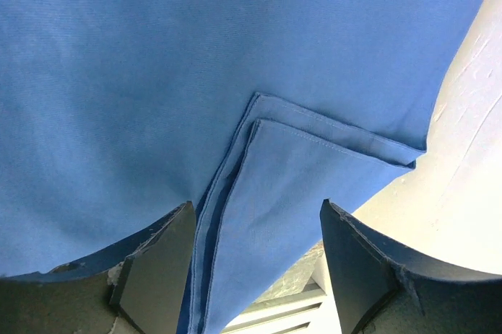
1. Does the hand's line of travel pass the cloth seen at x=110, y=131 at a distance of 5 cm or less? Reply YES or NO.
NO
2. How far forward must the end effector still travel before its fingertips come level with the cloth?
0.9 cm
